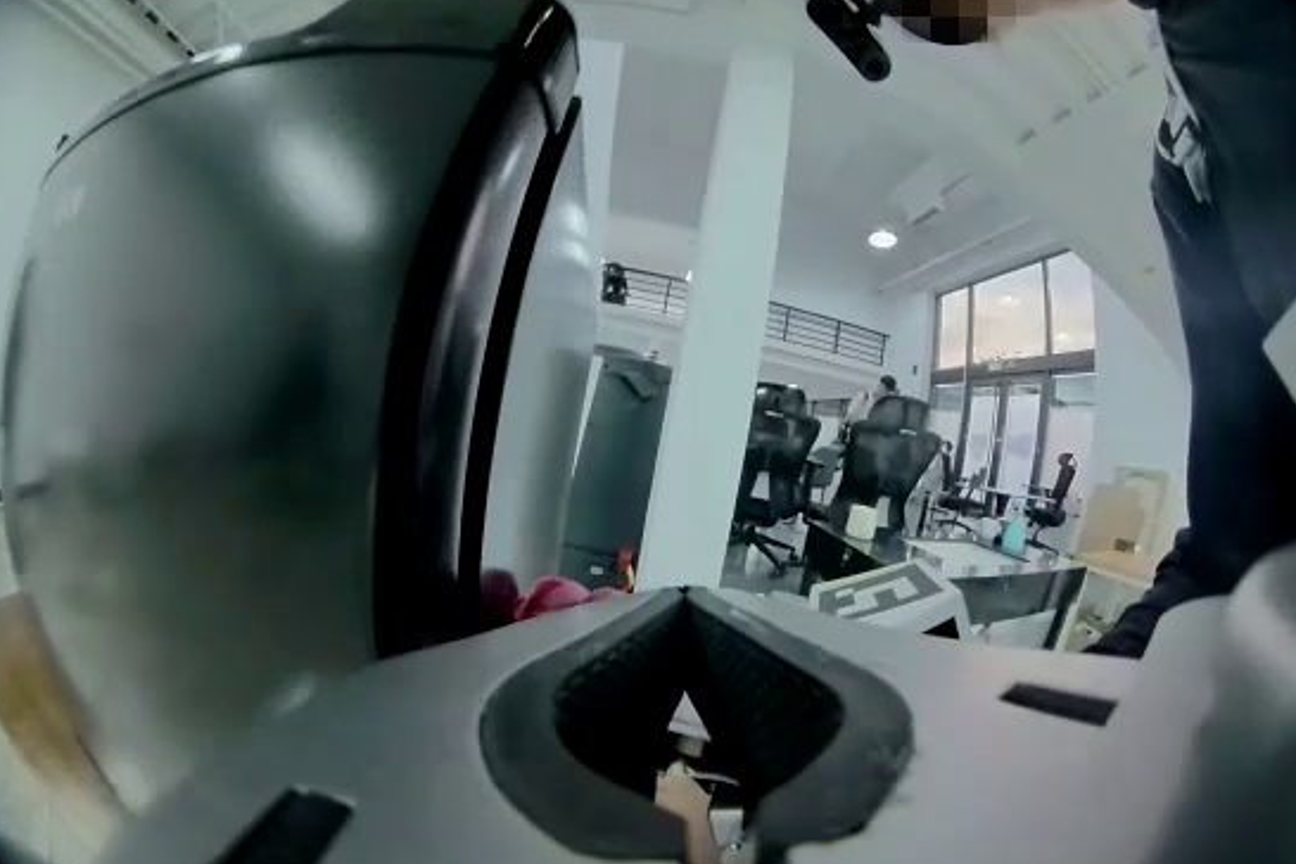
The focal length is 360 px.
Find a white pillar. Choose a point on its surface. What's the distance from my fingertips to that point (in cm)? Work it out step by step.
Where the fingertips would meet: at (701, 578), depth ≈ 11.0 cm
White pillar: at (703, 442), depth ≈ 94.4 cm
Ahead = object depth - fingertip depth = 94.4 - 11.0 = 83.4 cm
Right of the fingertips ≈ 6.3 cm
Down from the fingertips ≈ 2.3 cm
Total distance = √(ahead² + right² + down²) = √(83.4² + 6.3² + 2.3²) = 83.7 cm
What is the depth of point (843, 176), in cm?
470.4
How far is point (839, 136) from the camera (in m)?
4.04
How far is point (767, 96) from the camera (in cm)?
95.9
